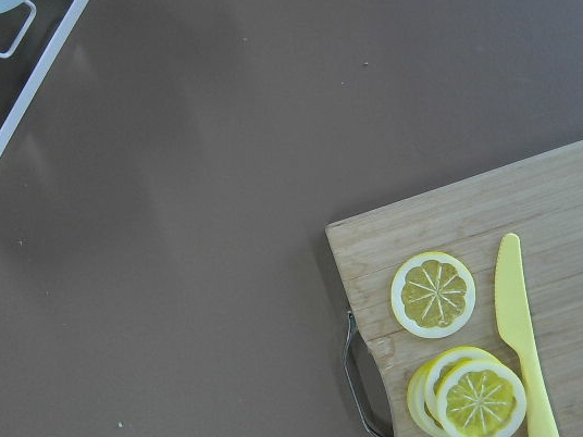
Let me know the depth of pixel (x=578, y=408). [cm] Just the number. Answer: 35.1
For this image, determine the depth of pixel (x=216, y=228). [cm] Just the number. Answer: 37.5
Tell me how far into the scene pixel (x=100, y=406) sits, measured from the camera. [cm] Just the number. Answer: 37.7
